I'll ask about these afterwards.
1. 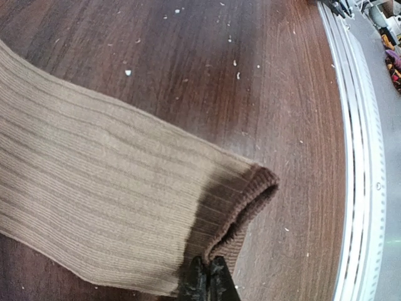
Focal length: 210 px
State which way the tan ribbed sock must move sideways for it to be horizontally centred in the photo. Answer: right
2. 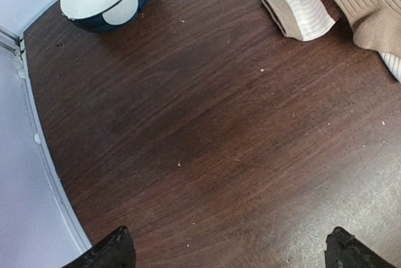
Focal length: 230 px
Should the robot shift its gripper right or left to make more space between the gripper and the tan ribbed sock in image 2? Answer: left
